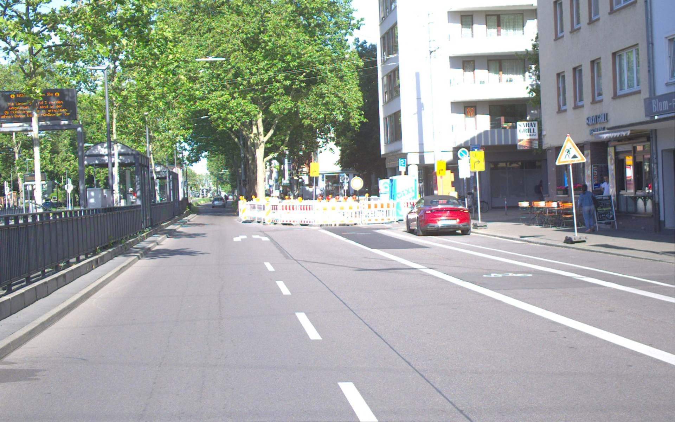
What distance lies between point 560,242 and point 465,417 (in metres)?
27.9

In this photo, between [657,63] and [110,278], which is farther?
[657,63]

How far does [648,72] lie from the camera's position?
3678cm

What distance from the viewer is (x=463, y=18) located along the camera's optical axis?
73621 mm

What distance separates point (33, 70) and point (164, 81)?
13.5m

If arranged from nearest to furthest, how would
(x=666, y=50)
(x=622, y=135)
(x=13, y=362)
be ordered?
1. (x=13, y=362)
2. (x=666, y=50)
3. (x=622, y=135)

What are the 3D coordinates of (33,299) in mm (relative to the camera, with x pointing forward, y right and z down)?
(15212, -3814, 1160)

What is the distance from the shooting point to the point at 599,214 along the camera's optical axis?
37.8 meters

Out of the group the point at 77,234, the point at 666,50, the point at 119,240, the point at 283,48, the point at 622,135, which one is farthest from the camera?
the point at 283,48

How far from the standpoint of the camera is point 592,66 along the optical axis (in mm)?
41957

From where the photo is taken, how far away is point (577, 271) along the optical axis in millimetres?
23634

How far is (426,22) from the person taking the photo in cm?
7343

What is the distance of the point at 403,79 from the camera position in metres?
78.4

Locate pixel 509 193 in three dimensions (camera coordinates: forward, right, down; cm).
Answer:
(7624, 1102, -83)

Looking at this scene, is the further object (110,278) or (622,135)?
(622,135)

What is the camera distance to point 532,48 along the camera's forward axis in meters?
71.8

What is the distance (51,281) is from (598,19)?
28254 millimetres

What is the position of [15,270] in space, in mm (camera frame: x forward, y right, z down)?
(14974, -3969, 786)

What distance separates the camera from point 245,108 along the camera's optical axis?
7973 centimetres

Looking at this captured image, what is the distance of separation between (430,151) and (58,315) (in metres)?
59.6

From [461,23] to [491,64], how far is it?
3100 millimetres

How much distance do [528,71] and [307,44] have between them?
14.3 meters

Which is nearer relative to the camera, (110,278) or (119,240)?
(110,278)
